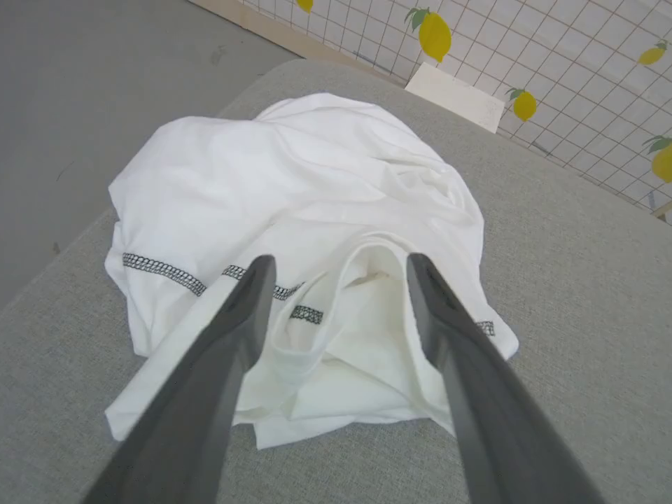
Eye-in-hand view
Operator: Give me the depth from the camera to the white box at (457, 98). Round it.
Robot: ~0.77 m
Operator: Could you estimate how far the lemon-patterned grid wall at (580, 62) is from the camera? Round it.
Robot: ~0.67 m
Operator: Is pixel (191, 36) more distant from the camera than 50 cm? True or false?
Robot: true
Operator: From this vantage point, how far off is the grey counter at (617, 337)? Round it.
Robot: ~0.27 m
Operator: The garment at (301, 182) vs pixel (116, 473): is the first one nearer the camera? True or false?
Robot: false
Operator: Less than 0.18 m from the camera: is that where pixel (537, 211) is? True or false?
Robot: false
